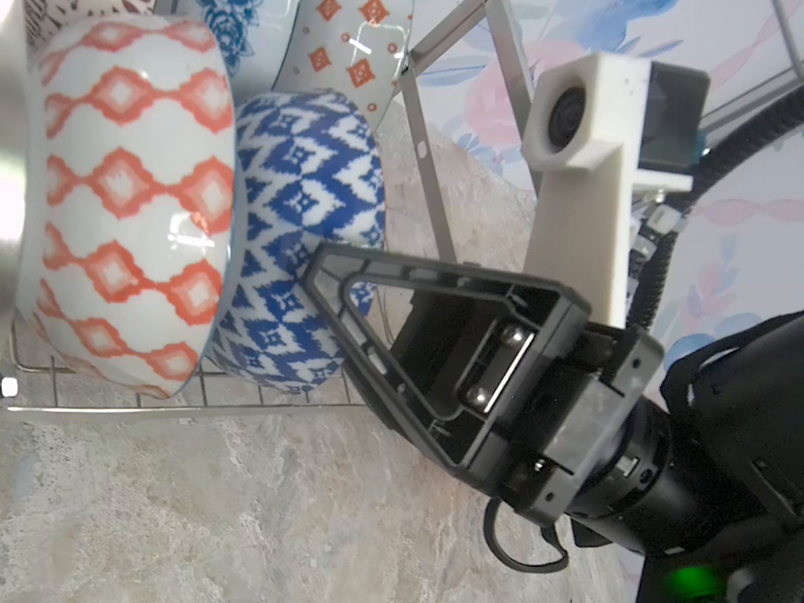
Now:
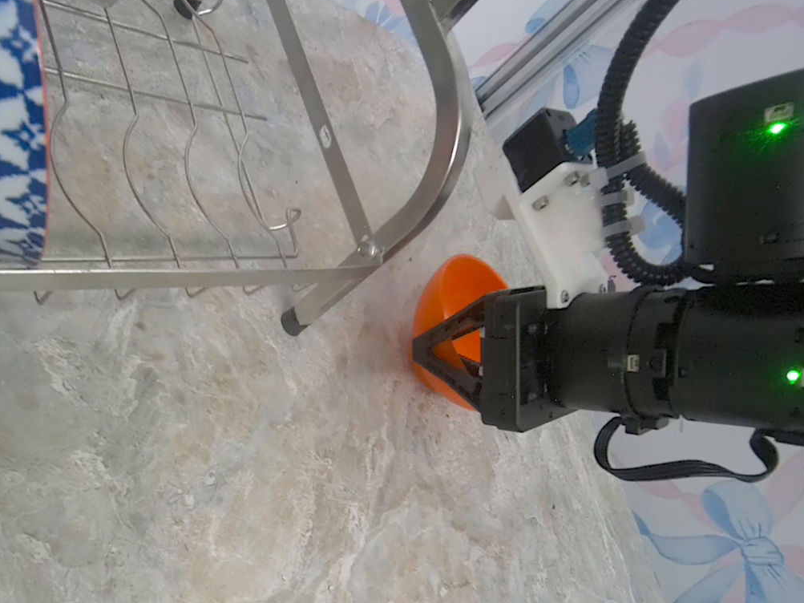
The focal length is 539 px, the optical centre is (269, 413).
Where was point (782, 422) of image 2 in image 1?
moved
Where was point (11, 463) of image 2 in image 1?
[202, 519]
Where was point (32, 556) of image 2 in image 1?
[211, 597]
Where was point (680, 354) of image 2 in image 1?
moved
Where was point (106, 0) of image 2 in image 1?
hidden
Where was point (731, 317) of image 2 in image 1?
moved
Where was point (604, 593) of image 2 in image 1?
out of view
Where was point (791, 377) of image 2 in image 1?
moved
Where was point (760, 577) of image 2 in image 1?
out of view
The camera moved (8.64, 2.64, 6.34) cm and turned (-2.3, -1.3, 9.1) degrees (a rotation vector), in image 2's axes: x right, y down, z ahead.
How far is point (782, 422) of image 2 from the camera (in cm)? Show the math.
Match in image 1: it moved, so can't triangulate
Depth by eye ≈ 20.7 cm
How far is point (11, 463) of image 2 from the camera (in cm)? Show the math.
Match in image 1: (202, 519)
Lens distortion: small
Corrected for the turn = (202, 519) rotated by (2.3, 1.3, -9.1) degrees = (230, 505)
Parallax in x = 230 - 11 = 219 px
Pixels from centre = 230 - 269 = -39 px
Depth = (focal length * move right - pixels from centre * move ahead) / parallax = (539 * 8.64 - (-39) * 6.34) / 219 = (4656.96 - (-247.26)) / 219 = 4904.22 / 219 = 22.4 cm
